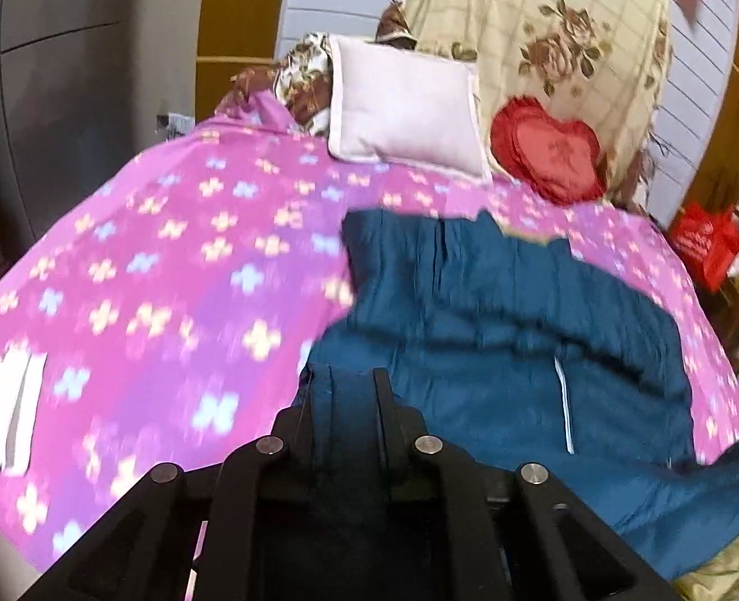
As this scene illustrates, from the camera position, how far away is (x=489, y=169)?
2.747ft

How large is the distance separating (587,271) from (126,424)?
577mm

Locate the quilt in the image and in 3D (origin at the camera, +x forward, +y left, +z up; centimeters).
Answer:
(171, 273), at (36.7, 23.8, 3.2)

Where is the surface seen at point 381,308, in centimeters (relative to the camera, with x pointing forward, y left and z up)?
(33.3, -1.2, -0.8)

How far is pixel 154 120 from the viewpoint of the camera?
1202 millimetres

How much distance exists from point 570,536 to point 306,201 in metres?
0.554

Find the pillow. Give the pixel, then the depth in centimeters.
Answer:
(403, 107), 72.4 centimeters

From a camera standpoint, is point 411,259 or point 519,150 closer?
point 411,259

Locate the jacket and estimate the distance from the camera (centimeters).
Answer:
(507, 317), 36.2 centimeters

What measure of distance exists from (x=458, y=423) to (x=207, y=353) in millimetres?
242

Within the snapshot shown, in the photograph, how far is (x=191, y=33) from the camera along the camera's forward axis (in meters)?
0.928

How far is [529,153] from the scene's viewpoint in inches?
36.57

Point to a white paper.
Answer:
[0, 418]

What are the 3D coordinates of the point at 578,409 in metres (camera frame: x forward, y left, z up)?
(0.323, -0.236, -0.123)

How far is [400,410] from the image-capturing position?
0.316ft

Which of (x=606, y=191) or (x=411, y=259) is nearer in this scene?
(x=411, y=259)

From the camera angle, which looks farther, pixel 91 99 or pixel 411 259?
pixel 91 99

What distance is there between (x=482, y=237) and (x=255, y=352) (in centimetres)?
30.4

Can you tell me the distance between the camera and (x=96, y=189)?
92.8cm

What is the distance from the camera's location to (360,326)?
12.82 inches

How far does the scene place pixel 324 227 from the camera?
0.497 m
